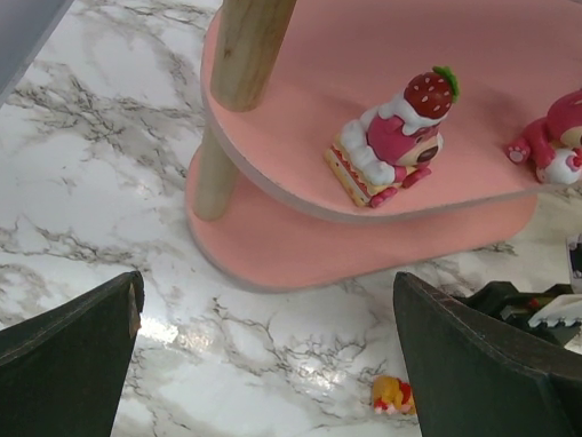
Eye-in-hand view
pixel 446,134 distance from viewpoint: 0.279 m
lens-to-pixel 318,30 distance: 0.283 m
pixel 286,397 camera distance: 0.383 m
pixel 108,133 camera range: 0.430 m
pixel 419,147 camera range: 0.210 m
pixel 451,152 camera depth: 0.274 m
